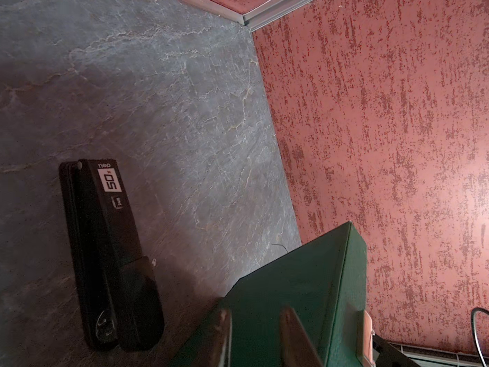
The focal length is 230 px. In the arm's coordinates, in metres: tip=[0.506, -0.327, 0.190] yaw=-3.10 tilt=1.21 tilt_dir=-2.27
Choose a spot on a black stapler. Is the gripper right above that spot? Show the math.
Black stapler: pixel (117, 291)
Where the gripper would land: (54, 294)
Error right in the image ≈ 0.021 m
Error up in the image ≈ 0.002 m
Image right, in the arm's axes = (cos(yaw), sin(yaw)) = (cos(-3.10), sin(-3.10)) = (-0.999, -0.042)
Image up, in the arm's axes = (-sin(yaw), cos(yaw)) = (0.042, -0.999)
Move = error right × image right + error up × image up = 0.021 × (-0.999, -0.042) + 0.002 × (0.042, -0.999) = (-0.021, -0.003) m
Goal = tip + move = (0.506, -0.327) + (-0.021, -0.003) = (0.485, -0.330) m
Length of the move = √((-0.021)² + (-0.003)²) = 0.021 m
Lined up (within 0.02 m)? 0.021 ≥ 0.02, so no
